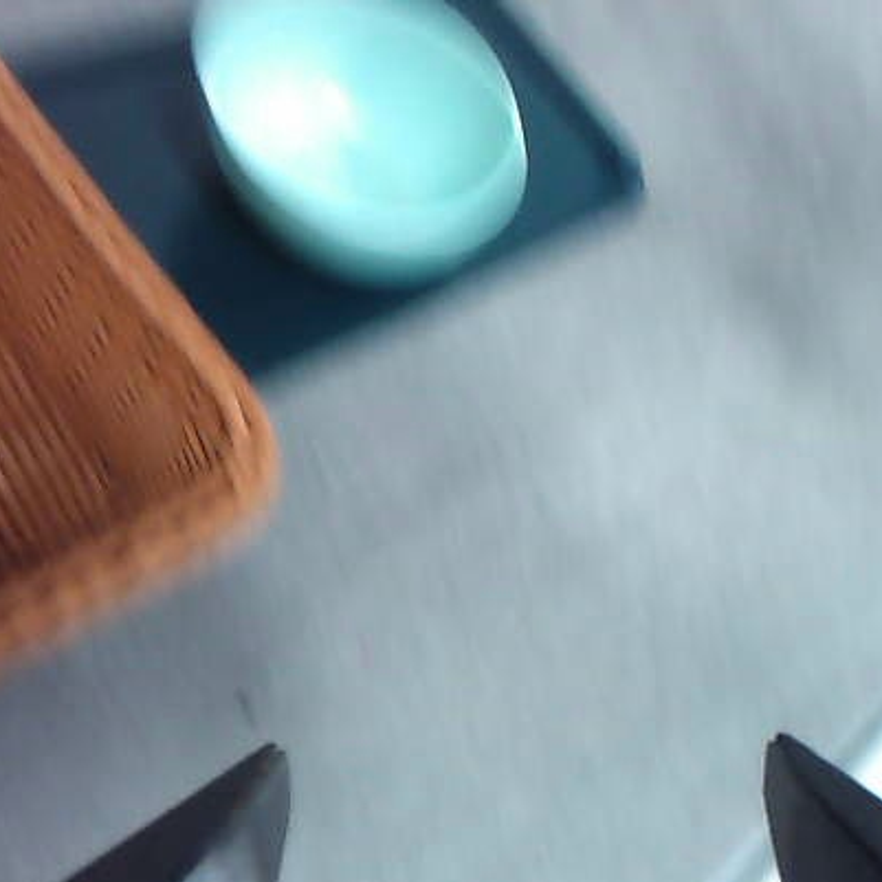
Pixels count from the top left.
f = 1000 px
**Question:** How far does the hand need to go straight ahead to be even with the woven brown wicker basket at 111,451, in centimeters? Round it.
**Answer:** 20

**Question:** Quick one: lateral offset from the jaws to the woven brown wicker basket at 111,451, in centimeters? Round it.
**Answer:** 14 to the left

